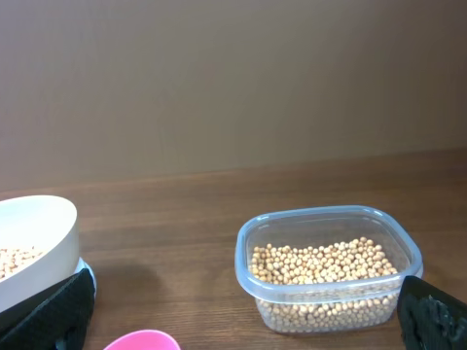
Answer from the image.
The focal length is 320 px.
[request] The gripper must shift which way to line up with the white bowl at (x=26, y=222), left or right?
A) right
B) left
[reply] B
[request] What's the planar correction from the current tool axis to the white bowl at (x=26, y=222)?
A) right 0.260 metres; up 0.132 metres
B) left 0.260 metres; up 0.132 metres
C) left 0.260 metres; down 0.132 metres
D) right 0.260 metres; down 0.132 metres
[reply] C
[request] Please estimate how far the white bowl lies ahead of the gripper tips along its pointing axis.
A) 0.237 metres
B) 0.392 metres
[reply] A
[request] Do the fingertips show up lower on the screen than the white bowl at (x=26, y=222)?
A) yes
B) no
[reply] A
